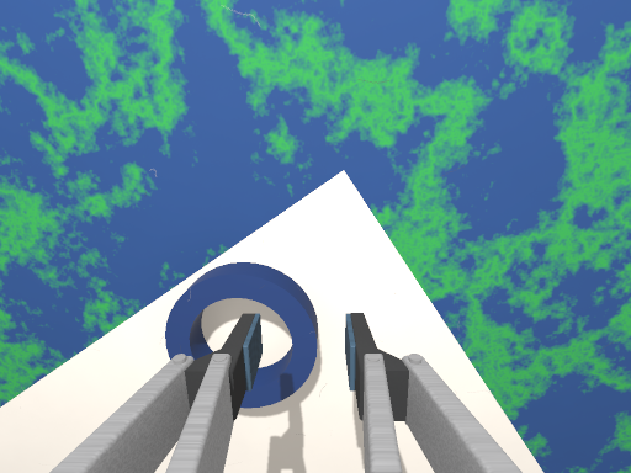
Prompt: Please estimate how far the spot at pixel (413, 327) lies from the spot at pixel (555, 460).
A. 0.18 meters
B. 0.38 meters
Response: A. 0.18 meters

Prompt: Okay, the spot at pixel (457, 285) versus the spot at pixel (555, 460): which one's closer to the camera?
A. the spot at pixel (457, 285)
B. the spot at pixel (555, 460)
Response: A. the spot at pixel (457, 285)

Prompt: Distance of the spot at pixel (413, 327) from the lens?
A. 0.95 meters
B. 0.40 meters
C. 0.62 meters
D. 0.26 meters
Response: D. 0.26 meters

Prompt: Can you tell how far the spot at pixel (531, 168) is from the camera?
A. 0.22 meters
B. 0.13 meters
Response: A. 0.22 meters

